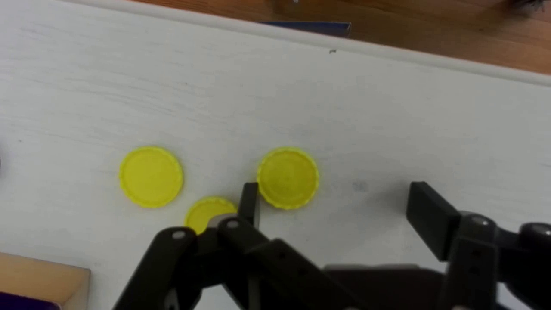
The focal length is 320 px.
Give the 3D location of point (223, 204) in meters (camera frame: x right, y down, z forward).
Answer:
(-0.028, 0.025, 0.165)

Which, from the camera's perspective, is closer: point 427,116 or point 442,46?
point 427,116

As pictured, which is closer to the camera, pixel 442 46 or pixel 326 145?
pixel 326 145

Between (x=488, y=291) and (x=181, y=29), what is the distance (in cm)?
15.5

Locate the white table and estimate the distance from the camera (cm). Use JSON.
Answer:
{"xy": [370, 116], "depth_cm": 15.9}

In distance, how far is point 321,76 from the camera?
15.6 centimetres

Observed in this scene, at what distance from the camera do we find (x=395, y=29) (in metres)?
0.784

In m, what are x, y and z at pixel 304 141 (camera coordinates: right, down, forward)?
(0.014, -0.008, 0.162)

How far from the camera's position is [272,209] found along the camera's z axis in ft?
0.553

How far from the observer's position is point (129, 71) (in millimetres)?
156

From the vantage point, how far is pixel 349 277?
9.2 cm

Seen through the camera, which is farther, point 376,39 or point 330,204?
point 376,39

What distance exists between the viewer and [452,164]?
16.3cm

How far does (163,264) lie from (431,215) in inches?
4.39

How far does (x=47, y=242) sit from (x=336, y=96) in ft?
0.568

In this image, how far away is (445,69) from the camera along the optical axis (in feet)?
0.509

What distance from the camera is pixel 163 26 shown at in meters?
0.152

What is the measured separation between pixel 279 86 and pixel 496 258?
0.364 feet
